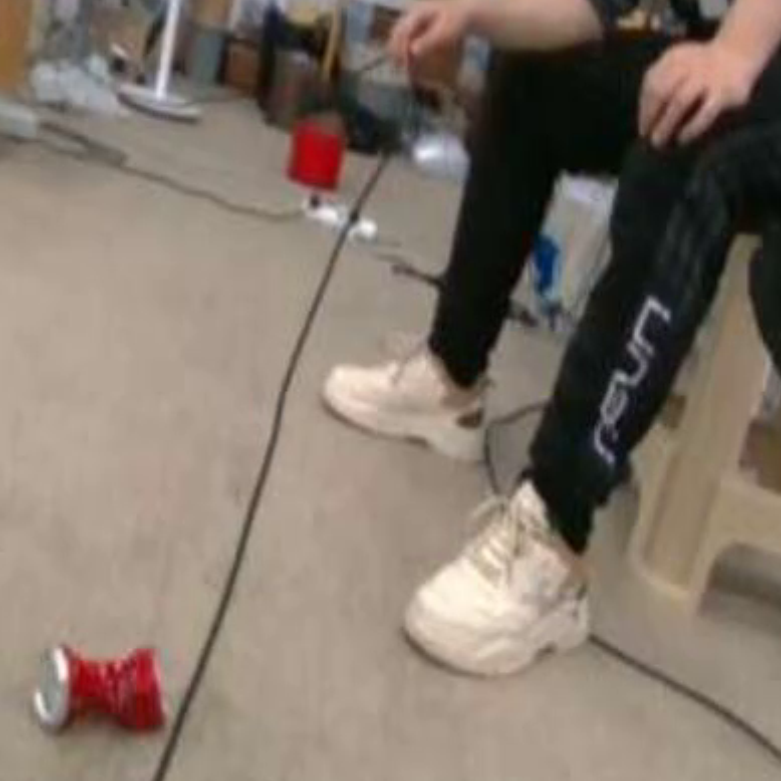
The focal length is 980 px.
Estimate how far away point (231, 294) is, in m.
2.05
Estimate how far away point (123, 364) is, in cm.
158.2
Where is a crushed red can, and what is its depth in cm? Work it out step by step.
Pixel: (105, 691)
Edge pixels: (37, 688), (163, 692)
Apparent span = √((163 − 37)² + (692 − 688)²) = 126 px
Actual span ≈ 10.9 cm
Distance = focal length × actual span ÷ apparent span = 980 × 10.9 ÷ 126 = 84.8 cm
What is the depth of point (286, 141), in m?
3.92
